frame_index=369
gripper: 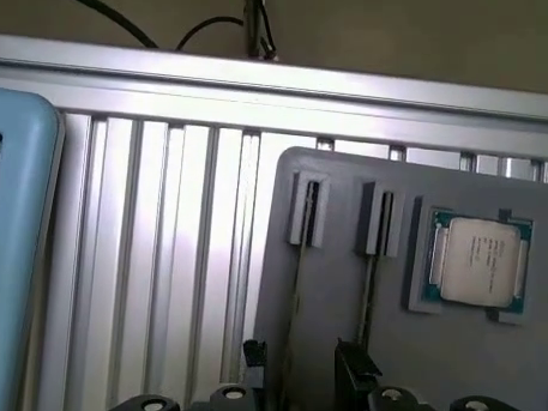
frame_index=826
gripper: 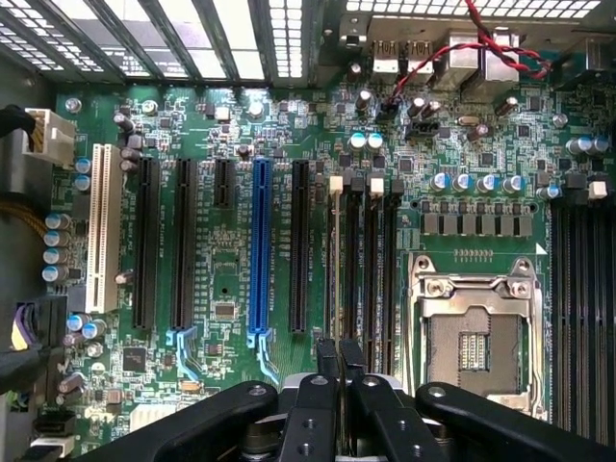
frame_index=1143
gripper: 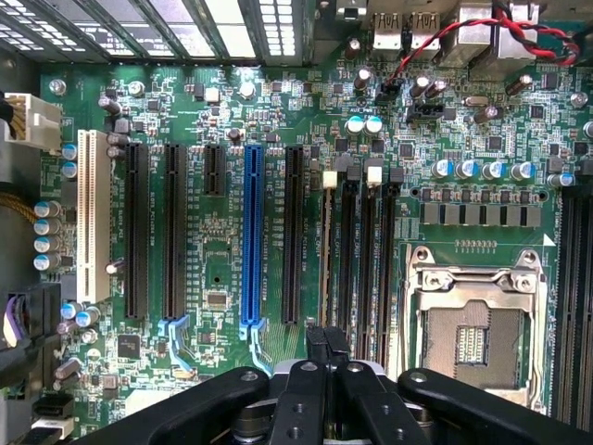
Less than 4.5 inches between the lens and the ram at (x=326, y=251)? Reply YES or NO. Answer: NO.
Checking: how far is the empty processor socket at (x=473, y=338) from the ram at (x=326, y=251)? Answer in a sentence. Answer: Measured point to point, the empty processor socket at (x=473, y=338) and the ram at (x=326, y=251) are 3.5 inches apart.
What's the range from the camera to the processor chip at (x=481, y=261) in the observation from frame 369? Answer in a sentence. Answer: The processor chip at (x=481, y=261) in the observation from frame 369 appears at a camera distance of 9.3 inches.
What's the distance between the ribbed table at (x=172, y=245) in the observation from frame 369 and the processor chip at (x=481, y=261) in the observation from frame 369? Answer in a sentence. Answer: The real-world distance between the ribbed table at (x=172, y=245) in the observation from frame 369 and the processor chip at (x=481, y=261) in the observation from frame 369 is approximately 6.2 inches.
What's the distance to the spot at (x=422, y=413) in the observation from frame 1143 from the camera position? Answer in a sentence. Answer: The z-distance from the camera to the spot at (x=422, y=413) in the observation from frame 1143 is 3.8 inches.
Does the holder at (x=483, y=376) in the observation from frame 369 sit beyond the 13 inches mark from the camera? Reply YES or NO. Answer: NO.
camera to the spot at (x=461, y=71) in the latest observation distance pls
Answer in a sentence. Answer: The spot at (x=461, y=71) in the latest observation has a depth from the camera of 7.4 inches.
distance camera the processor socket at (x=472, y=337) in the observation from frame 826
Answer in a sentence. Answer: Looking through the camera, the processor socket at (x=472, y=337) in the observation from frame 826 is about 8.0 inches away.
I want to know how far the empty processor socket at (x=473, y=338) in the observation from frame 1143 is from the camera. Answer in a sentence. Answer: By my estimate, the empty processor socket at (x=473, y=338) in the observation from frame 1143 is 7.5 inches from the camera.
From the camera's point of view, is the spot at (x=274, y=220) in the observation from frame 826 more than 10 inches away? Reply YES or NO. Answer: NO.
